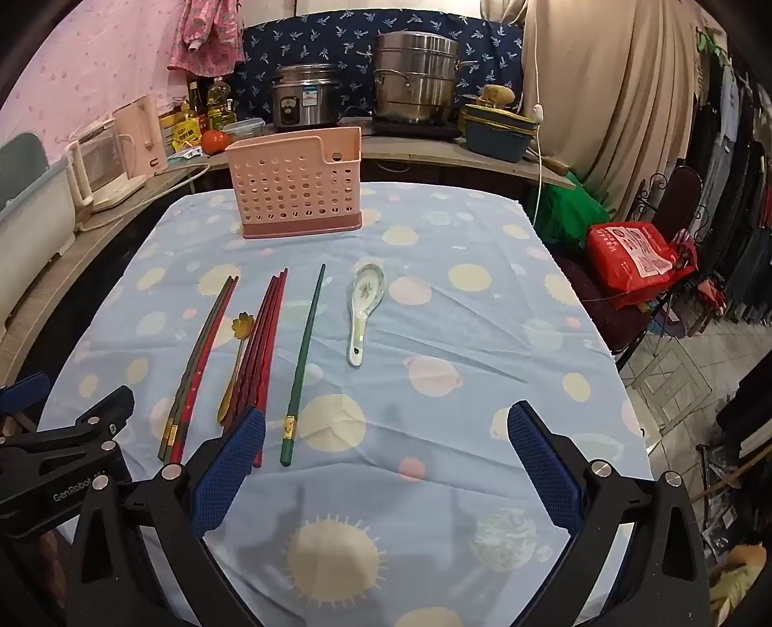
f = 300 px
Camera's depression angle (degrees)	45
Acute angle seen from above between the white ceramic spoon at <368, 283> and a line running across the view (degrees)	79
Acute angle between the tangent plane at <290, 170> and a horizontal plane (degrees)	89
